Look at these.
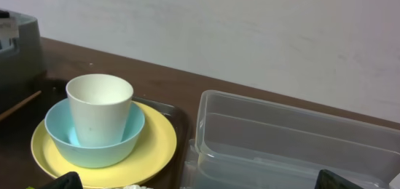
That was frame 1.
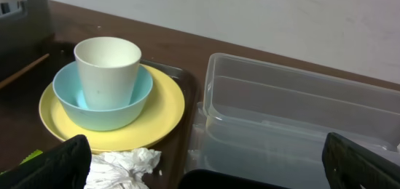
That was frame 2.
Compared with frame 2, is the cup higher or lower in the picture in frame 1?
lower
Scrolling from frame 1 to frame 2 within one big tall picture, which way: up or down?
down
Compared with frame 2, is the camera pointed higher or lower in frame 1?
higher
